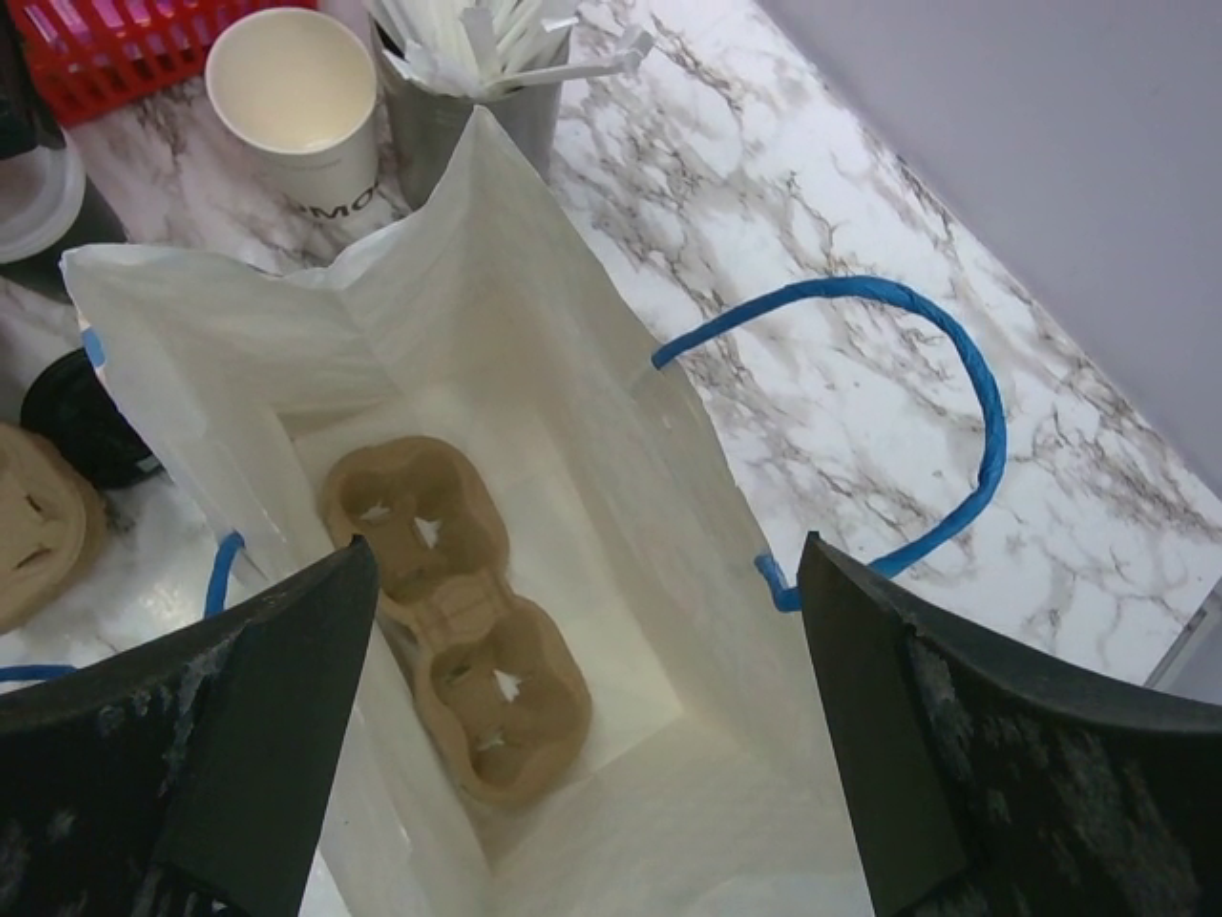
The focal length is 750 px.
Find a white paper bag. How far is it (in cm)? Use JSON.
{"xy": [468, 325], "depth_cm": 38.3}
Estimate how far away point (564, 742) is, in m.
0.437
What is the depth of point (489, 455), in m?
0.501
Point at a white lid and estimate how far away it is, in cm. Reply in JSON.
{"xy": [41, 180], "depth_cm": 35.9}
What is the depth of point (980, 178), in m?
0.559
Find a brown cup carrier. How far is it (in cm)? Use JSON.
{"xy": [499, 686], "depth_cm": 47.2}
